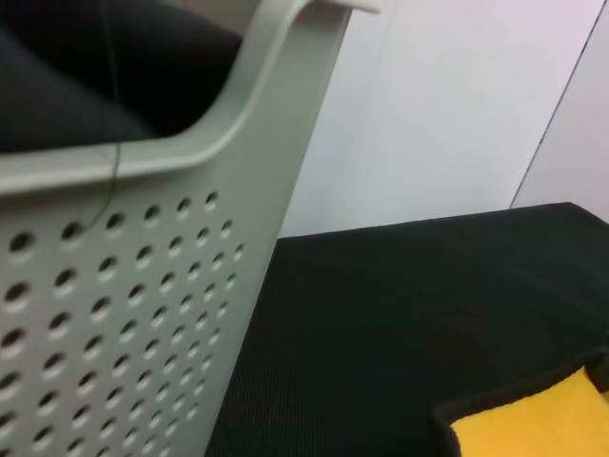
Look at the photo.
the box wall near (144,315) or the white wall near (447,114) nearer camera = box wall
depth to the surface at (214,414) (cm) = 22
the box wall near (144,315) distance from the white wall near (447,114) (cm) = 54
the surface at (113,416)–the surface at (411,102) distance (cm) = 48
the surface at (495,303) depth estimate (cm) = 48
the surface at (113,416) z distance from camera (cm) = 15
